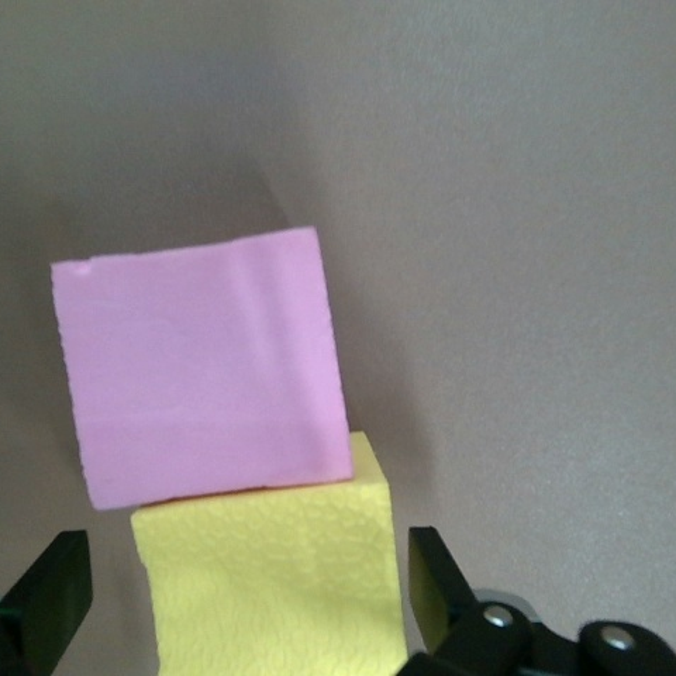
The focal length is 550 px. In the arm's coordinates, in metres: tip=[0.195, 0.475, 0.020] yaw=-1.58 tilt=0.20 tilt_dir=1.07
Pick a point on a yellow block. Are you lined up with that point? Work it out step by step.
Yellow block: at (272, 583)
Where the gripper would land: (250, 538)
Gap right in the image: about 0.014 m
Gap up in the image: about 0.004 m
Image right, in the arm's axes = (cos(yaw), sin(yaw)) = (cos(-1.58), sin(-1.58)) = (-0.009, -1.000)
Image up, in the arm's axes = (-sin(yaw), cos(yaw)) = (1.000, -0.009)
Move = gap right * image right + gap up * image up = 0.014 * (-0.009, -1.000) + 0.004 * (1.000, -0.009) = (0.004, -0.014) m
Goal = tip + move = (0.195, 0.475) + (0.004, -0.014) = (0.199, 0.461) m
Length of the move = sqrt(0.004^2 + (-0.014)^2) = 0.015 m
Lined up (within 0.02 m)? 0.015 < 0.02, so yes
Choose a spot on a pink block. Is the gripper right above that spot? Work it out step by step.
Pink block: at (200, 348)
Where the gripper would land: (250, 538)
Gap right in the image: about -0.002 m
Gap up in the image: about 0.059 m
Image right, in the arm's axes = (cos(yaw), sin(yaw)) = (cos(-1.58), sin(-1.58)) = (-0.009, -1.000)
Image up, in the arm's axes = (-sin(yaw), cos(yaw)) = (1.000, -0.009)
Move = gap right * image right + gap up * image up = -0.002 * (-0.009, -1.000) + 0.059 * (1.000, -0.009) = (0.059, 0.001) m
Goal = tip + move = (0.195, 0.475) + (0.059, 0.001) = (0.254, 0.476) m
Length of the move = sqrt(0.059^2 + 0.001^2) = 0.059 m
Lined up (within 0.02 m)? 0.059 >= 0.02, so no
